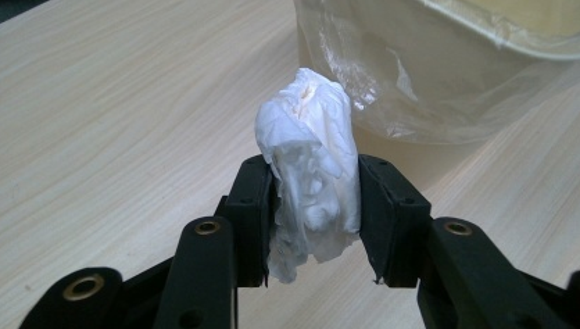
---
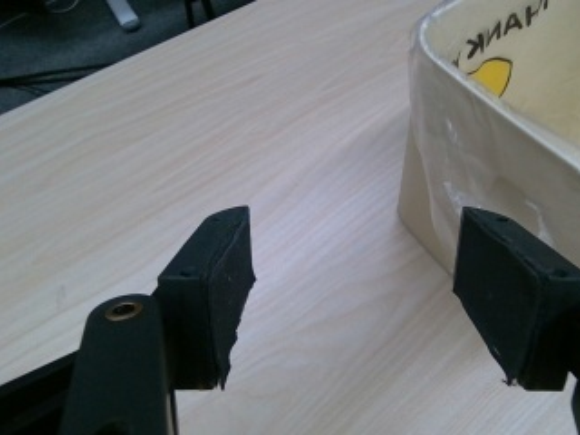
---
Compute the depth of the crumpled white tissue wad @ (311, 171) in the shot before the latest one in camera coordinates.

3.5 in

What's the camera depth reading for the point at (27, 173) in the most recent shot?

13.9 in

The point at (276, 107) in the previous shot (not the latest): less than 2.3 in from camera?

Nope

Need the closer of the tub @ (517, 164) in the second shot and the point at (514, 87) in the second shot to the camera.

The tub @ (517, 164) in the second shot

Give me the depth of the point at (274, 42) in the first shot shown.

12.2 in

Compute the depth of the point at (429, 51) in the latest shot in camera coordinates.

6.6 in

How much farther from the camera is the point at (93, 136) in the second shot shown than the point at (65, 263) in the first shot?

5.9 in

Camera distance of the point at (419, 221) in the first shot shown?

2.9 in

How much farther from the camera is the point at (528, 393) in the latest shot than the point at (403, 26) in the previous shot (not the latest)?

3.7 in

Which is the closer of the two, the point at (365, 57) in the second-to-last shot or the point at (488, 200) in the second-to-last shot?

The point at (365, 57) in the second-to-last shot

